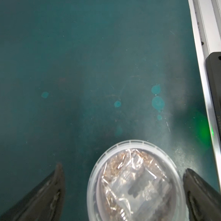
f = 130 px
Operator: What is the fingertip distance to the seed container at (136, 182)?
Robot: 1.0 cm.
